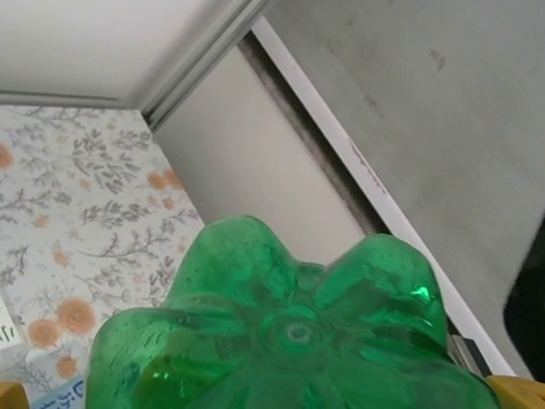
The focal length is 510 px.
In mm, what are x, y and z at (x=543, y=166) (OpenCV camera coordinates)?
(312, -43, 609)

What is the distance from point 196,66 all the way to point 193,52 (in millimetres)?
21

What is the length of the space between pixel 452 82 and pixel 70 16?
1.570 feet

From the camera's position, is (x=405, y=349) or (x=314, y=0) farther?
(x=314, y=0)

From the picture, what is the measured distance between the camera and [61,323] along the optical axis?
1.587 feet

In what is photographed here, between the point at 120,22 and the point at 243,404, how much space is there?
701 millimetres

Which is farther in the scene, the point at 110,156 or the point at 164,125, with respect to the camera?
the point at 164,125

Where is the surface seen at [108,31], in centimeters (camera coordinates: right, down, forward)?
(-22.1, -23.2, 67.8)

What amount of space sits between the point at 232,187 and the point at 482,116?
39.8cm

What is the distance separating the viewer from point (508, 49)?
0.61 m

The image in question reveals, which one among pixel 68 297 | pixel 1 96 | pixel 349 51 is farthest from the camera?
pixel 349 51

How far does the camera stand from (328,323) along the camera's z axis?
7.8 cm

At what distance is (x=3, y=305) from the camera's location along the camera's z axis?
1.342 ft

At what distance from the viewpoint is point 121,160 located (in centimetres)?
68.3

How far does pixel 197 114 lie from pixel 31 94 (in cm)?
28.7

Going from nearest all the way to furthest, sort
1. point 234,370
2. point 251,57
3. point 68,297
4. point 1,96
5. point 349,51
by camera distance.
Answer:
point 234,370 → point 68,297 → point 1,96 → point 349,51 → point 251,57

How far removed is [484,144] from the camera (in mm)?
639

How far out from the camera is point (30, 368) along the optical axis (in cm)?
43.8

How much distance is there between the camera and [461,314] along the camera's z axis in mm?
677

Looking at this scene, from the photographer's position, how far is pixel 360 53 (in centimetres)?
70.7

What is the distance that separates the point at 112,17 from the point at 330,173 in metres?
0.37

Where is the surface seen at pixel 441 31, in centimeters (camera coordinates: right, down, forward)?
(20.9, -21.4, 64.9)

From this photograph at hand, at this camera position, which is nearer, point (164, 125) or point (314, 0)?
point (314, 0)
